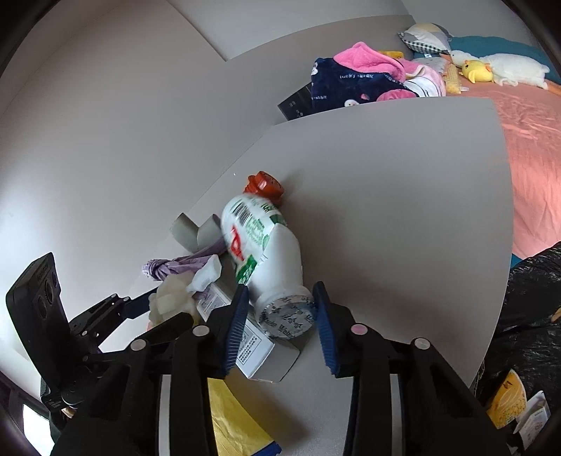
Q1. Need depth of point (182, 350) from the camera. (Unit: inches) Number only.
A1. 2.5

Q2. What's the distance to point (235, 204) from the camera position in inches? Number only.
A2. 7.3

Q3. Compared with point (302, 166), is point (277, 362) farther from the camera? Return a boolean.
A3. False

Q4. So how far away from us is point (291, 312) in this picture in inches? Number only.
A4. 4.1

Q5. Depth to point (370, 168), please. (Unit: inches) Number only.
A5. 7.3

